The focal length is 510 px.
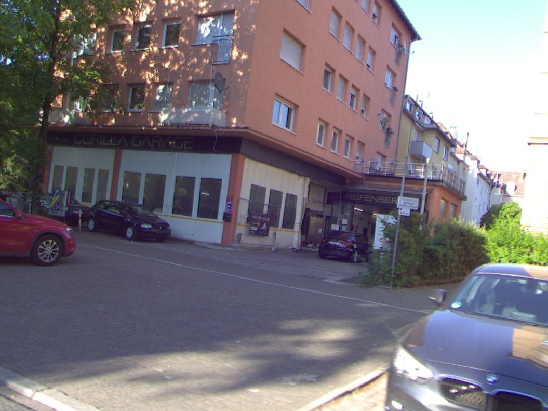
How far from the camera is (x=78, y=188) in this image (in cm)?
2700

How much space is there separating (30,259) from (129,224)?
9.91 m

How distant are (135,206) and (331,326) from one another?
52.1 ft

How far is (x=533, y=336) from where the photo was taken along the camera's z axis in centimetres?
384

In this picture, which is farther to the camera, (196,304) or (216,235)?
(216,235)

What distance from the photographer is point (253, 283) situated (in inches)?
485

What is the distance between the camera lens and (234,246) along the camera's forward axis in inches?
828

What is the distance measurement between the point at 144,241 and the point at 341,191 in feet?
45.2

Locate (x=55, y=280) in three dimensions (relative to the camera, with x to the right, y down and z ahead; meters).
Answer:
(-4.09, 1.37, 9.85)

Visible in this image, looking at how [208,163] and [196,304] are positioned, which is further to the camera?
[208,163]

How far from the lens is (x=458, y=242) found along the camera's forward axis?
1949 centimetres

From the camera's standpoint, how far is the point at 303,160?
83.1 ft

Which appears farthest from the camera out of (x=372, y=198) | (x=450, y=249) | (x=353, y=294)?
(x=372, y=198)

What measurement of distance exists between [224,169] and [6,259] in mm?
10944

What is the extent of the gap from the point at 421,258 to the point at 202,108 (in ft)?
38.4

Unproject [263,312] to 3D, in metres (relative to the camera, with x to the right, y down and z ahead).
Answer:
(-0.17, 1.75, 8.66)

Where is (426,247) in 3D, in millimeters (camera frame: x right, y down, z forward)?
(5059, 1324, 16632)

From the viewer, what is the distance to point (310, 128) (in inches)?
1019

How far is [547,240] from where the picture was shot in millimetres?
11655

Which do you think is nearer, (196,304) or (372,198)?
(196,304)

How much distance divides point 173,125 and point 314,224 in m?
11.6

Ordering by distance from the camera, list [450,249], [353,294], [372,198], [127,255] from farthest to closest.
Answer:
[372,198] > [450,249] > [127,255] > [353,294]

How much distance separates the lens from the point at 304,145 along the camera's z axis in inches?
1007
